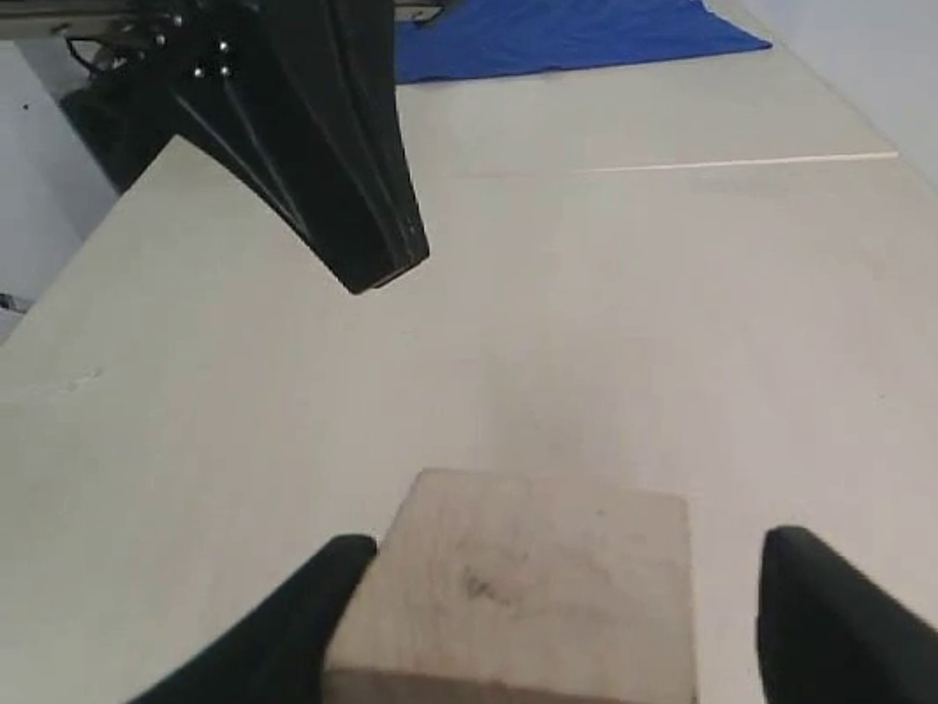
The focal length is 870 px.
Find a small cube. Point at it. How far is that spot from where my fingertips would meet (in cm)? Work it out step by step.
Where the fingertips would meet: pixel (571, 597), depth ≈ 12.0 cm
Small cube: pixel (530, 601), depth ≈ 9.8 cm
Ahead = object depth − fingertip depth = 9.8 − 12.0 = -2.2 cm
Right of the fingertips ≈ -0.5 cm
Down from the fingertips ≈ -0.6 cm
Straight-line distance = √(ahead² + right² + down²) = √((-2.2)² + (-0.5)² + (-0.6)²) = 2.3 cm
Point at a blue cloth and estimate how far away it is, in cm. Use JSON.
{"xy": [564, 18], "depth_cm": 113.7}
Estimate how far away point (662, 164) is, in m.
0.774
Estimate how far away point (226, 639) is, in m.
0.089
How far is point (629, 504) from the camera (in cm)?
11.1
